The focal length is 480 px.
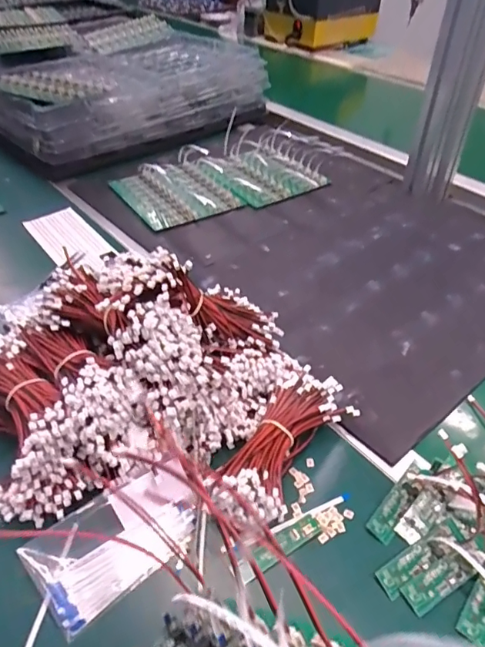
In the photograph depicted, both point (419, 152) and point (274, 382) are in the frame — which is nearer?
point (274, 382)

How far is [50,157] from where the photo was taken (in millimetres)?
868

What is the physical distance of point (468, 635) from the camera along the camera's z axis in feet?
1.16

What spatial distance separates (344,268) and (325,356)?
0.584ft

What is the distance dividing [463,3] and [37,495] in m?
0.79

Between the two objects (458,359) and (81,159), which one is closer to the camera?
(458,359)

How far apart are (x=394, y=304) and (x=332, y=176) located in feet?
1.00

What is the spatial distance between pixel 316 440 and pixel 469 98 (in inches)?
24.90

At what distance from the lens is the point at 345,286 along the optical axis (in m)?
0.65

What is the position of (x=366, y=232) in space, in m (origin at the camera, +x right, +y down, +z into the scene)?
(0.194, -0.141, 0.753)

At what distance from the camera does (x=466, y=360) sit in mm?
560

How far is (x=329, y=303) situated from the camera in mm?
626

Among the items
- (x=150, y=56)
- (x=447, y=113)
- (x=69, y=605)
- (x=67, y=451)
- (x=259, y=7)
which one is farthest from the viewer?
(x=259, y=7)

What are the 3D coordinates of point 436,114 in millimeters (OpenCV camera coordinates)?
(305, -327, 756)

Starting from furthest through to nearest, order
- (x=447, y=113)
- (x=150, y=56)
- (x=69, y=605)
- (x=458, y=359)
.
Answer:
(x=150, y=56)
(x=447, y=113)
(x=458, y=359)
(x=69, y=605)

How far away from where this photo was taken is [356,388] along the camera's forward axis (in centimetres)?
52.4

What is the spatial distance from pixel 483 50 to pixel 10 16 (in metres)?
1.11

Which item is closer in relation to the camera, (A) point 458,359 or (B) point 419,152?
(A) point 458,359

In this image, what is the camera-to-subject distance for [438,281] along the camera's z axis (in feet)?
2.18

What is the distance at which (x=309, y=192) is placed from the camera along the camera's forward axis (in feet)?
2.70

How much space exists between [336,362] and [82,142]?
0.61 meters

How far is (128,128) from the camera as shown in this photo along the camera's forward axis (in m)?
0.90

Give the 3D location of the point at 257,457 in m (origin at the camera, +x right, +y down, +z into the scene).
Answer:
(0.013, 0.117, 0.420)
